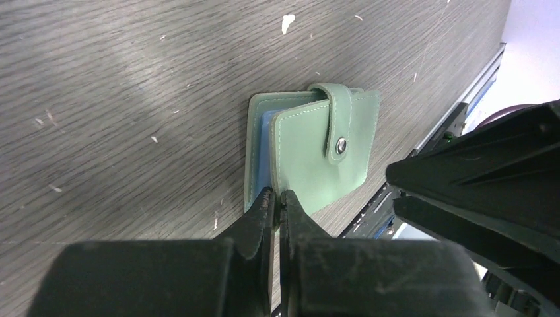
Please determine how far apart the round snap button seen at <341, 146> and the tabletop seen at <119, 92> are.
roughly 0.117 m
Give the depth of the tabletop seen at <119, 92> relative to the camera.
That's 0.095 m.
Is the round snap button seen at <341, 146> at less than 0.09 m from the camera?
No
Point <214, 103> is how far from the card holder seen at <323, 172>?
It comes to 0.077 m.
